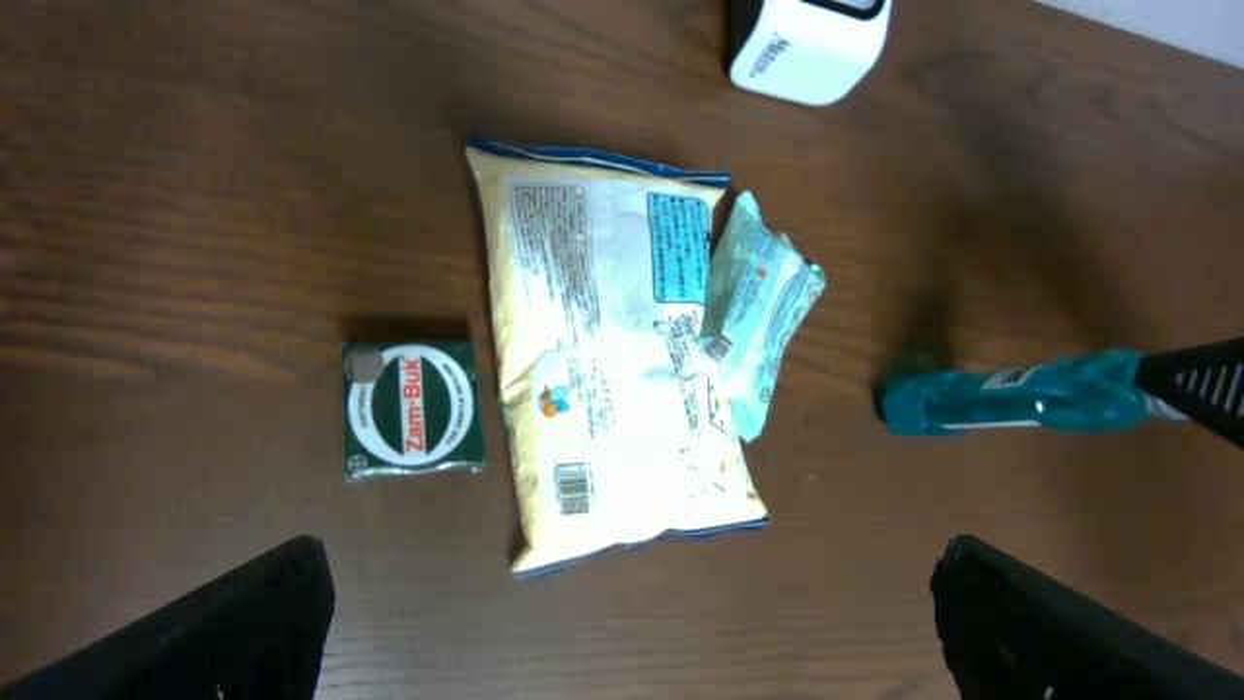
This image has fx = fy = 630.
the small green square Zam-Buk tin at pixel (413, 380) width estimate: 59 mm
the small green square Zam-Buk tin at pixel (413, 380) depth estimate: 294 mm
